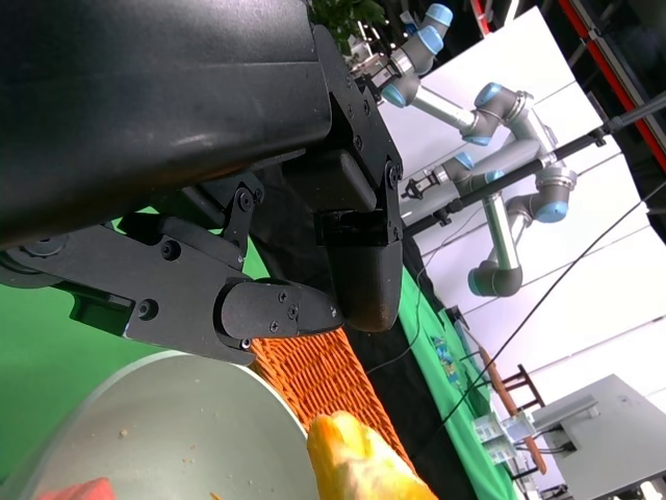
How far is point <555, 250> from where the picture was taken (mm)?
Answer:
1943 millimeters
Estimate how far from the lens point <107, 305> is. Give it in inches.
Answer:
3.3 inches
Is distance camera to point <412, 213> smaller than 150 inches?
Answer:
Yes
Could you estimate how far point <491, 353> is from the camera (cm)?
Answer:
208.3 centimeters
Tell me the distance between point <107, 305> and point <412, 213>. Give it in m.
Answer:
1.716 meters
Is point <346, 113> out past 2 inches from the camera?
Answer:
Yes
